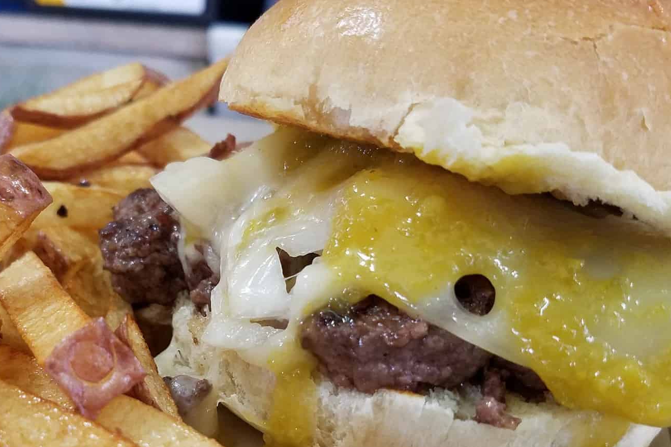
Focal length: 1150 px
What depth does the camera see the beef patty at pixel (416, 354) at? I need it in millimeters.
Answer: 231 millimetres
What depth does the camera see the toasted bun at pixel (409, 433) at? I need it in millimeters.
Answer: 233 millimetres
What is the Euclidean distance between the toasted bun at pixel (409, 433) and the beef patty at pixel (416, 354)? I need it in millimeters.
Answer: 16 millimetres
